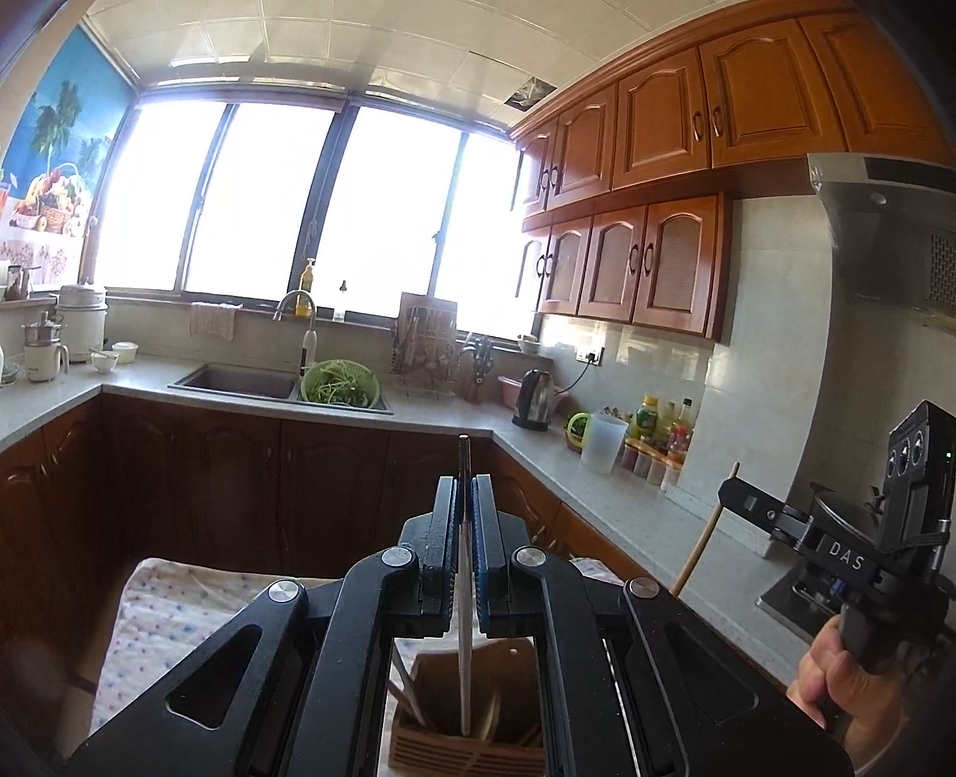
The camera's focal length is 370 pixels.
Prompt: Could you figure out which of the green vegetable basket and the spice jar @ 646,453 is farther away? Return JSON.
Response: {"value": "green vegetable basket"}

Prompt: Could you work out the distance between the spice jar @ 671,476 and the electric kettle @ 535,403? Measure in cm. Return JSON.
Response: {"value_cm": 60.6}

